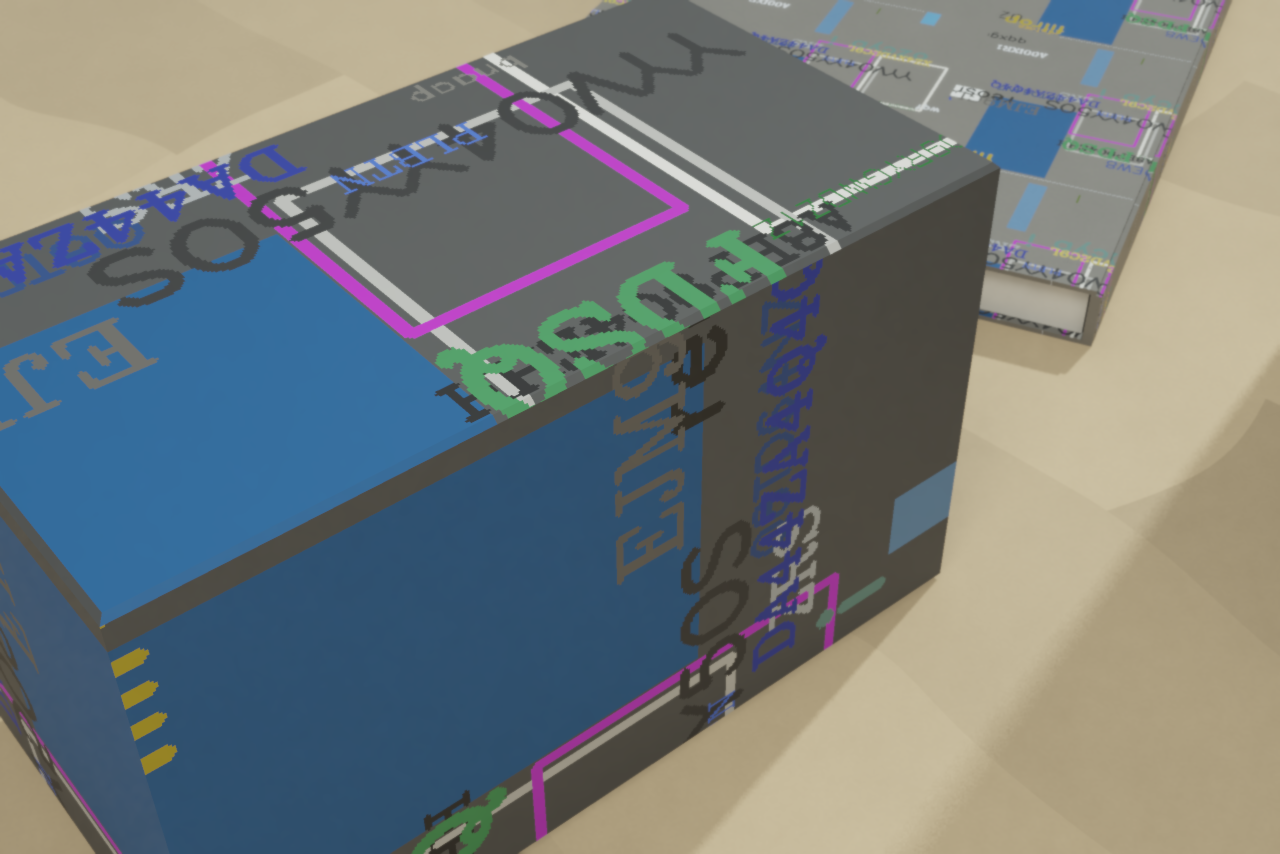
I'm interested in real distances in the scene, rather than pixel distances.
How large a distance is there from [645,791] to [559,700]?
1.14 inches

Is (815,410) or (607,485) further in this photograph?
(815,410)

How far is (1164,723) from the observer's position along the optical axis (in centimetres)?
25.0

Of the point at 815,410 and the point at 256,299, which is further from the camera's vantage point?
the point at 815,410

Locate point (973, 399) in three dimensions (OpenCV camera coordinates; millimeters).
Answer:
(60, -5, 307)

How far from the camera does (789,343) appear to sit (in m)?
0.21

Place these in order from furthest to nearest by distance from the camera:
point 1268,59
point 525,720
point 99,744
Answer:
1. point 1268,59
2. point 525,720
3. point 99,744

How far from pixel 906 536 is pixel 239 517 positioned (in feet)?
0.39

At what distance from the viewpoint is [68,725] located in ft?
0.67

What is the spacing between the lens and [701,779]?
0.24 m

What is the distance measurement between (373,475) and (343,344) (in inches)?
0.91

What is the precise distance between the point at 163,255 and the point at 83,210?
0.02 metres

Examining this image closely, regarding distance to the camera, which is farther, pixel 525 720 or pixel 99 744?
pixel 525 720

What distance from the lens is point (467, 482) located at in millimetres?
187

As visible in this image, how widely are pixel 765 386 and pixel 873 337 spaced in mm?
19

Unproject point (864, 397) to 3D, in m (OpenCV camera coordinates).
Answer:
(0.030, -0.004, 0.231)

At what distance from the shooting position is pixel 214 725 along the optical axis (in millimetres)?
180

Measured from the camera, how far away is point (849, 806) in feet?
0.78

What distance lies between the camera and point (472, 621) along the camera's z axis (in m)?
0.20

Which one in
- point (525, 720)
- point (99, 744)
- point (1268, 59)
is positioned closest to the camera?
point (99, 744)

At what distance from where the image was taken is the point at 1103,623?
0.870 ft

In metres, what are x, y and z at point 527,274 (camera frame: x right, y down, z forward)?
(-0.014, -0.018, 0.205)

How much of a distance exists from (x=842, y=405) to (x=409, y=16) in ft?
0.77
